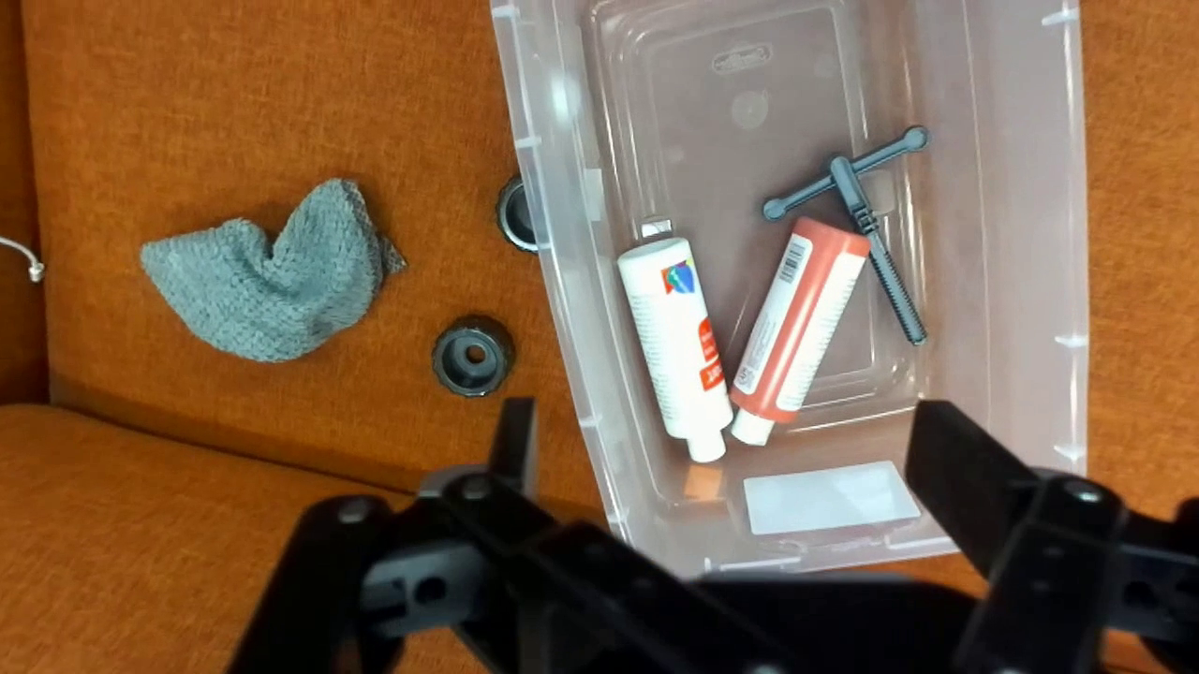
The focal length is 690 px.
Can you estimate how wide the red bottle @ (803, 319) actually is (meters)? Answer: 0.052 meters
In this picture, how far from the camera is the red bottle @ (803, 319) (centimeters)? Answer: 46.8 centimeters
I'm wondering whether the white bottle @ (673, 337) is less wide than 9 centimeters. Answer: yes
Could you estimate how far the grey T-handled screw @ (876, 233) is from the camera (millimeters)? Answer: 478 millimeters
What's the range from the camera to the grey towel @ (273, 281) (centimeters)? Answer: 48.1 centimeters
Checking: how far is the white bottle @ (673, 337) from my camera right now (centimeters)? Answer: 48.9 centimeters
